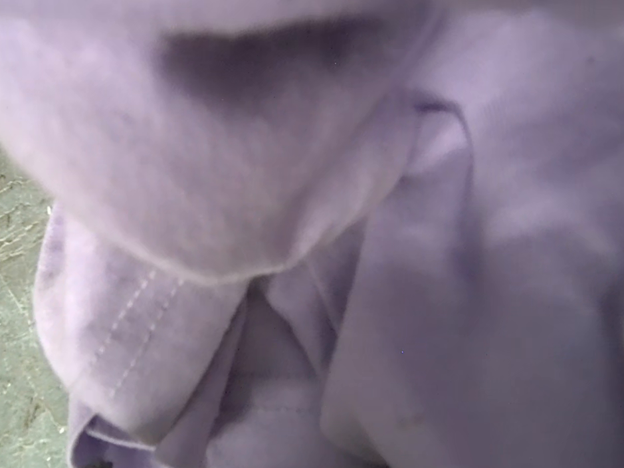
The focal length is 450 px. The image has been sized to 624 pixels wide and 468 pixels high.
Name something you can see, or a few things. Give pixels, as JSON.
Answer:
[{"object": "cloth", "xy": [328, 104]}]

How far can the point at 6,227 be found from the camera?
0.139 metres

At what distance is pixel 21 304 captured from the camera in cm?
13.6

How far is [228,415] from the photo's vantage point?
0.090 metres

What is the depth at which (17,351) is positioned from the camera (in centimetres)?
13.5

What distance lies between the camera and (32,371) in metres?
0.133
